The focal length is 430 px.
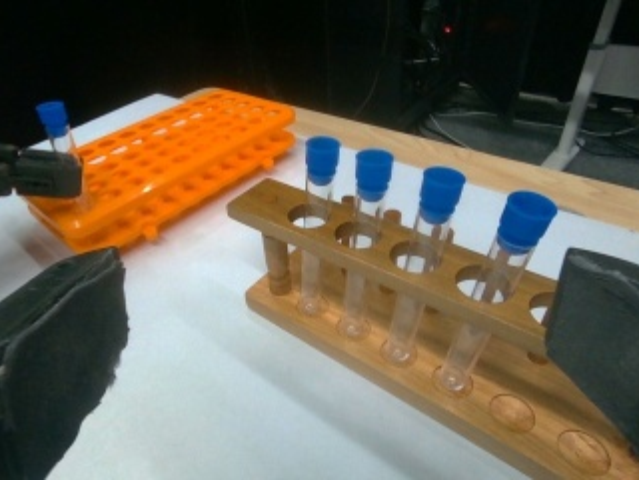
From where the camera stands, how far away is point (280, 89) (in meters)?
1.654

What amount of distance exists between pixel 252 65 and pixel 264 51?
0.238 ft

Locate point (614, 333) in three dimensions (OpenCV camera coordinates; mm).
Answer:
(49, 16, 76)

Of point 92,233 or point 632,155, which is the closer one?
point 92,233

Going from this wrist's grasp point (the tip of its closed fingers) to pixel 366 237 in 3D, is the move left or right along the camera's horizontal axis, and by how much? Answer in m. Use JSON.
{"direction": "right", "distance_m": 0.021}

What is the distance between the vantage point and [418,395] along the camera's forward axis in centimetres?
22.3

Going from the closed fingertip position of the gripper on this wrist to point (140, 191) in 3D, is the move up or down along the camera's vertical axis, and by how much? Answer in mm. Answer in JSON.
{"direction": "up", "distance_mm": 46}

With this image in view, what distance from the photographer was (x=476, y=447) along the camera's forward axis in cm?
21.5

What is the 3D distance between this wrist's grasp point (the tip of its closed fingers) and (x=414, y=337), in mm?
130

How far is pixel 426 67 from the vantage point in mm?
1801

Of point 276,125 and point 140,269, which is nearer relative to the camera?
point 140,269

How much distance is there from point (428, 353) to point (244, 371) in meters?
0.105

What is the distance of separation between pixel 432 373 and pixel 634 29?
1.900 m

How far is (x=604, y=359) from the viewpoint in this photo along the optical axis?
0.255ft

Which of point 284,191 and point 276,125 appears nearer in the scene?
point 284,191

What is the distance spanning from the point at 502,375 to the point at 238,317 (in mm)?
159

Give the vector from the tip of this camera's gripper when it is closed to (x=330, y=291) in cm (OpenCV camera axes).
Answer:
(0.5, 2.4, 16.6)

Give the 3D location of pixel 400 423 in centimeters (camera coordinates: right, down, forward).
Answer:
(4.1, 9.4, 22.5)

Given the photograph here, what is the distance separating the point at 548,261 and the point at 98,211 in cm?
32.5

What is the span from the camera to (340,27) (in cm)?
145.0

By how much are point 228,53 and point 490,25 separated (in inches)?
39.77

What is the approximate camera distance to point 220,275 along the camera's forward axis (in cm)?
31.8

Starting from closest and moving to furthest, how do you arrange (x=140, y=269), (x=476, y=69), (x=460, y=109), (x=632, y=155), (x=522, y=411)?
1. (x=522, y=411)
2. (x=140, y=269)
3. (x=632, y=155)
4. (x=476, y=69)
5. (x=460, y=109)

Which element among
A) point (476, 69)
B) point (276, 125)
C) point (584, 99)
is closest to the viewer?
point (276, 125)

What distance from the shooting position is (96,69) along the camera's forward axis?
1162mm

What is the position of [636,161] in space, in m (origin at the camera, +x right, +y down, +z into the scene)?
(1.092, -0.273, 1.567)

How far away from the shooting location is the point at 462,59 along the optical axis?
6.530ft
